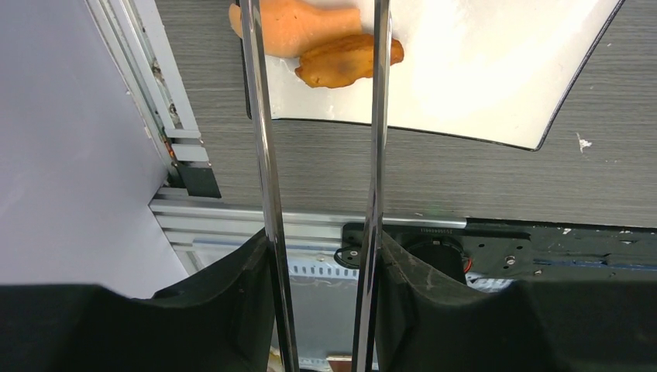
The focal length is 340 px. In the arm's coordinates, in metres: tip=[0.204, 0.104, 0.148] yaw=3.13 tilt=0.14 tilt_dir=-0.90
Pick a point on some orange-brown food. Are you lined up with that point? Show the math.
Orange-brown food: pixel (338, 62)
Spot straight below the gripper: (339, 95)
Offset right in the picture ≈ 0.000 m
Offset up in the picture ≈ 0.029 m
Picture right, in the arm's axes = (cos(yaw), sin(yaw)) = (cos(3.13), sin(3.13)) = (-1.000, 0.012)
Picture up, in the arm's axes = (-sin(yaw), cos(yaw)) = (-0.012, -1.000)
Move = offset right × picture right + offset up × picture up = 0.000 × (-1.000, 0.012) + 0.029 × (-0.012, -1.000) = (0.000, -0.029) m
Goal = tip + move = (0.204, 0.104) + (0.000, -0.029) = (0.204, 0.075) m
Length of the move = √(0.000² + (-0.029)²) = 0.029 m
Lined up (within 0.02 m)? 0.029 ≥ 0.02, so no
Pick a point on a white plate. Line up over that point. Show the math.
White plate: pixel (482, 79)
Spot straight below the gripper: (339, 95)
Offset right in the picture ≈ 0.095 m
Offset up in the picture ≈ 0.015 m
Picture right, in the arm's axes = (cos(yaw), sin(yaw)) = (cos(3.13), sin(3.13)) = (-1.000, 0.012)
Picture up, in the arm's axes = (-sin(yaw), cos(yaw)) = (-0.012, -1.000)
Move = offset right × picture right + offset up × picture up = 0.095 × (-1.000, 0.012) + 0.015 × (-0.012, -1.000) = (-0.095, -0.014) m
Goal = tip + move = (0.204, 0.104) + (-0.095, -0.014) = (0.109, 0.090) m
Length of the move = √((-0.095)² + (-0.014)²) = 0.096 m
Lined up already (within 0.02 m)? 0.096 ≥ 0.02, so no
